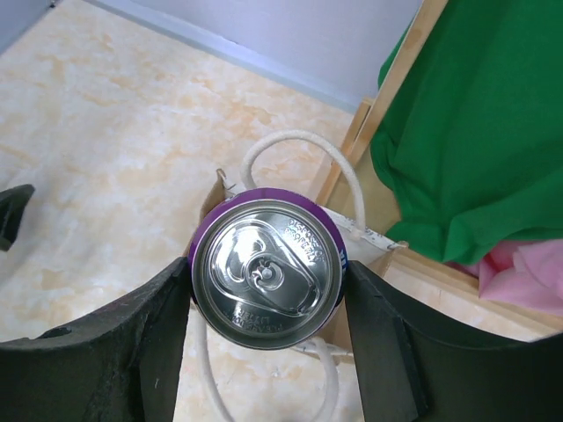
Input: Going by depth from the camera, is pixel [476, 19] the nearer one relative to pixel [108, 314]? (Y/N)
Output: N.
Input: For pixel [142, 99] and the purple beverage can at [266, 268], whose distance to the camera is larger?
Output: Pixel [142, 99].
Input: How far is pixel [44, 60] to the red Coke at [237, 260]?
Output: I'd need a view that shows the red Coke, and this one doesn't.
